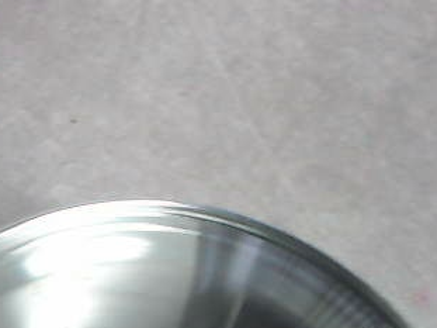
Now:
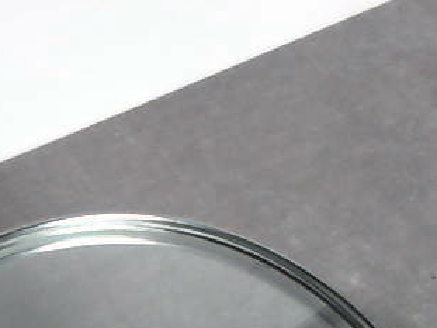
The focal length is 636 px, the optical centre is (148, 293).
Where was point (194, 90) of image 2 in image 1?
out of view
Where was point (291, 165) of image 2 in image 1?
out of view
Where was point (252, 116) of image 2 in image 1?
out of view
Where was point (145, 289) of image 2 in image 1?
out of view
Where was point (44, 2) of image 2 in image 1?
out of view
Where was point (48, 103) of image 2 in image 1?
out of view
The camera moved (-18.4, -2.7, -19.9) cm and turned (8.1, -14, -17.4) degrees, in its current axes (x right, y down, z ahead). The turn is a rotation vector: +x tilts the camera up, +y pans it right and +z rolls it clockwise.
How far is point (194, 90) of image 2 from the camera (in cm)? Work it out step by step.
Match in image 1: out of view, so can't triangulate
Depth by eye ~ 68.0 cm
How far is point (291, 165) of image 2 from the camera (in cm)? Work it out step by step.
Match in image 1: out of view, so can't triangulate
Depth by eye ~ 63.1 cm
